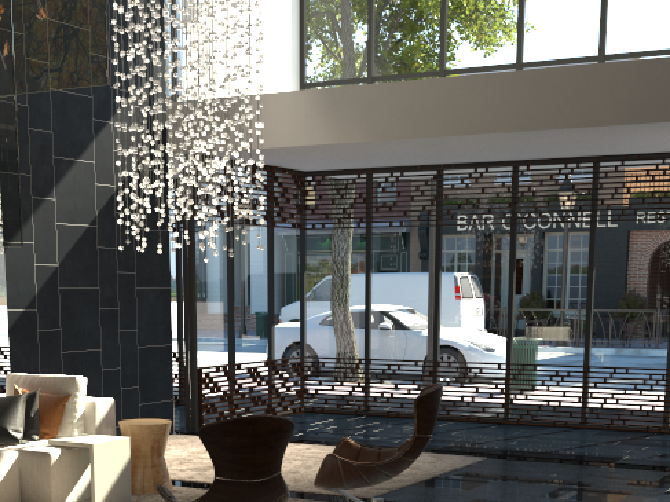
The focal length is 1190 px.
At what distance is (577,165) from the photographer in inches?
505

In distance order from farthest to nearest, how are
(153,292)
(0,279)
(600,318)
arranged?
(600,318)
(153,292)
(0,279)

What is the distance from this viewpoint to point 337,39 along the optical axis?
14.3m

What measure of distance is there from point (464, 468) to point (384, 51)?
5.71m

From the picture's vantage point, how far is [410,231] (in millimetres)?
13778

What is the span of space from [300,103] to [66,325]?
3.07 metres

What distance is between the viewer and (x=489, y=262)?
13.3m

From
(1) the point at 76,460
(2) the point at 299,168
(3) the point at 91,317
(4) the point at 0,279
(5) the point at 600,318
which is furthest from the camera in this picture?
(2) the point at 299,168

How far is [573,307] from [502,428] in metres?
1.46

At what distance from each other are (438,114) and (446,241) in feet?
8.81

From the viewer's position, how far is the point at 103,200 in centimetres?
1125

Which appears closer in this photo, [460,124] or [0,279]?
[0,279]

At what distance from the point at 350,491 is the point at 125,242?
157 inches

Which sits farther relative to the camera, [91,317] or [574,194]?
[574,194]

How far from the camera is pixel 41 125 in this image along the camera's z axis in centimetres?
1057

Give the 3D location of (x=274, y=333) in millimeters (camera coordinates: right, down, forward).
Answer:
(-693, 939, 13756)

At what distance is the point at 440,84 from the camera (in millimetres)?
11131

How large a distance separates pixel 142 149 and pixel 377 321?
427cm

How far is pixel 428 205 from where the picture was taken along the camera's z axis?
13.6 metres

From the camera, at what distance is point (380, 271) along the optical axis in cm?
1393

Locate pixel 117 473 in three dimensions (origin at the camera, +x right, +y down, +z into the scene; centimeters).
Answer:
(-151, 151, 807)

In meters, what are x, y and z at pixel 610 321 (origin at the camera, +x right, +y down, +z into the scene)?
(2.88, 0.74, 12.66)

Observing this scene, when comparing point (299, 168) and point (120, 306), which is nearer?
point (120, 306)
